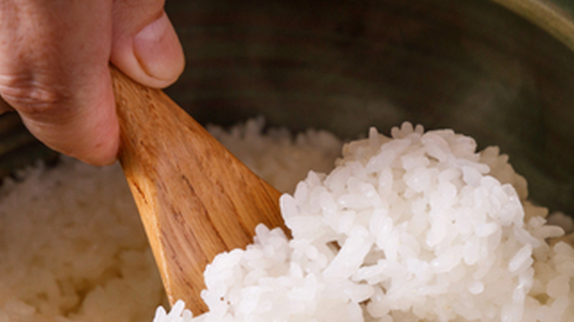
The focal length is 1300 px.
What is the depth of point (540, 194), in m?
0.37
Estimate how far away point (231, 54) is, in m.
0.38
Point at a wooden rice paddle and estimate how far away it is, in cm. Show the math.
Pixel: (186, 188)
Endpoints: (115, 68), (206, 308)
Size in pixels = sqrt((206 - 115)^2 + (308 - 68)^2) = 257 px
Actual size: about 6.4 cm
Distance from the camera = focal length * actual size / size in pixels = 1300 * 6.4 / 257 = 32.4 cm
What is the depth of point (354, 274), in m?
0.32
